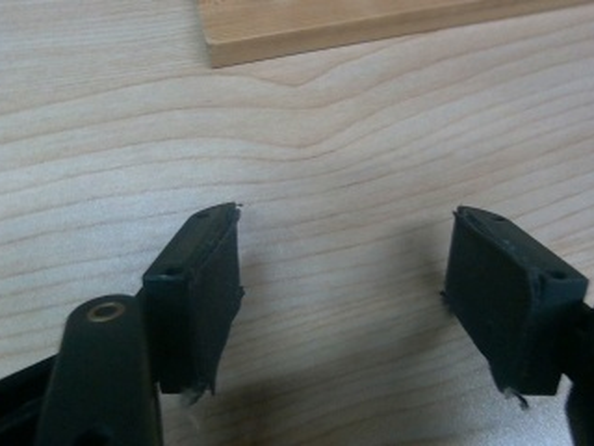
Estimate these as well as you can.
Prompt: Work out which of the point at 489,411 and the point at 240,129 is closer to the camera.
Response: the point at 489,411

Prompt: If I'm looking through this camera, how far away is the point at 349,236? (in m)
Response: 0.112m

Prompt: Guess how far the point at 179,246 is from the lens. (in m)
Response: 0.074m

